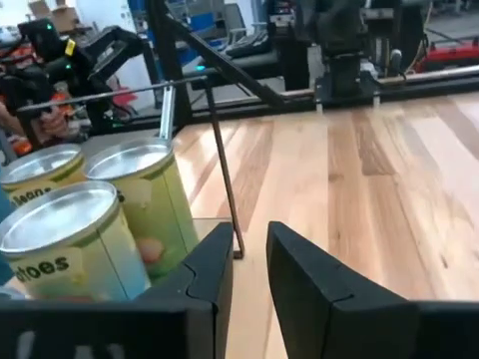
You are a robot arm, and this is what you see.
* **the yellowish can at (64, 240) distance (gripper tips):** 11 cm.
